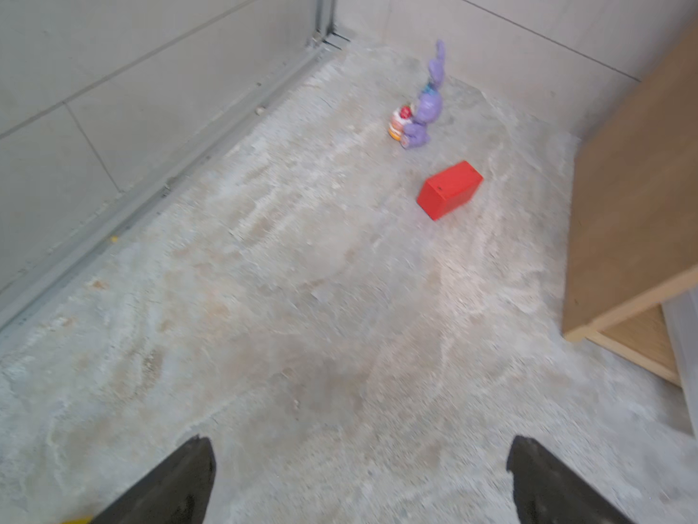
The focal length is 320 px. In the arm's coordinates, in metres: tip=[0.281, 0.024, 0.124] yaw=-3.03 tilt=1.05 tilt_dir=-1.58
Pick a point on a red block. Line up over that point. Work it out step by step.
Red block: pixel (450, 186)
Going straight down, the gripper lands at: (324, 467)
Error right in the image ~ 0.099 m
Error up in the image ~ 0.205 m
Image right, in the arm's axes = (cos(yaw), sin(yaw)) = (cos(-3.03), sin(-3.03)) = (-0.994, -0.111)
Image up, in the arm's axes = (-sin(yaw), cos(yaw)) = (0.111, -0.994)
Move = error right * image right + error up * image up = 0.099 * (-0.994, -0.111) + 0.205 * (0.111, -0.994) = (-0.076, -0.215) m
Target = tip + move = (0.281, 0.024) + (-0.076, -0.215) = (0.205, -0.191) m
Distance to move = sqrt((-0.076)**2 + (-0.215)**2) = 0.228 m
Lined up before the move (within 0.02 m)? 0.228 >= 0.02, so no
